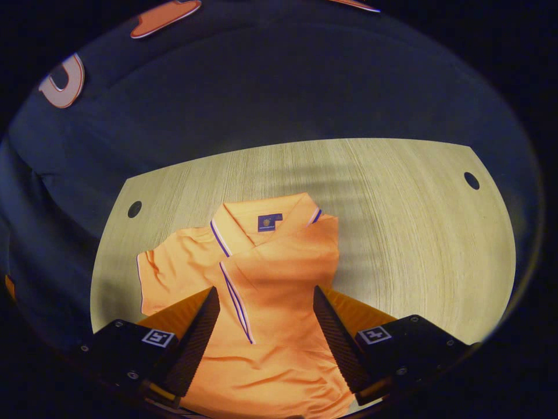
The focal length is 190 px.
Depth of the point at (207, 191) from the viewer, in cm? Tell me briefly.
Answer: 36.6 centimetres from the camera.
Camera distance of the point at (292, 284), in cm? Tell me briefly.
Answer: Roughly 23.1 centimetres.
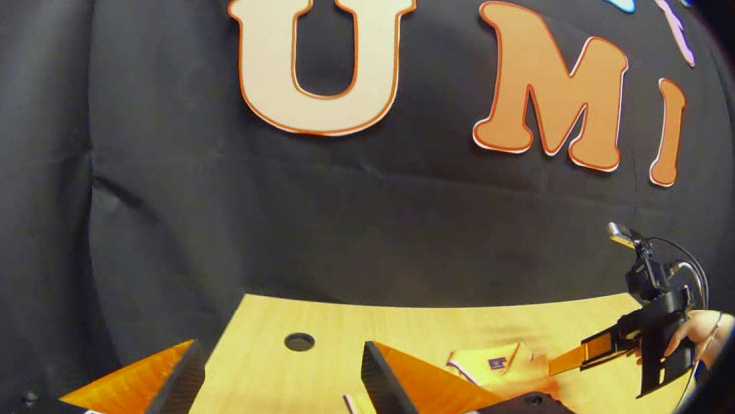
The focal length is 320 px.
Depth of the point at (535, 97) from the viewer, in cm? Tell me briefly.
Answer: 48.3 centimetres from the camera.
Camera distance of the point at (94, 232), in cm? Tell me briefly.
Answer: Roughly 46.1 centimetres.
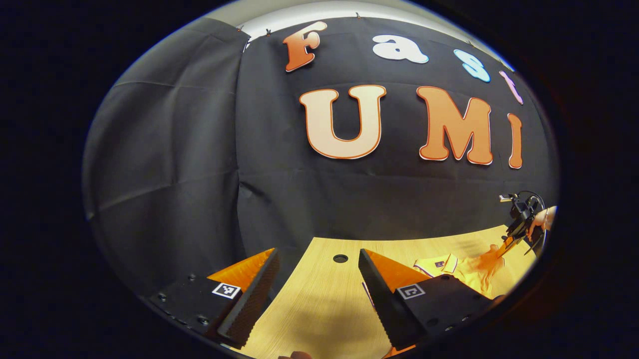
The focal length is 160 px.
Depth of the point at (396, 82) from the viewer, in cm? Tell me briefly.
Answer: 42.5 centimetres from the camera.
Camera distance of the point at (313, 265), in cm? Tell me briefly.
Answer: Roughly 48.5 centimetres.
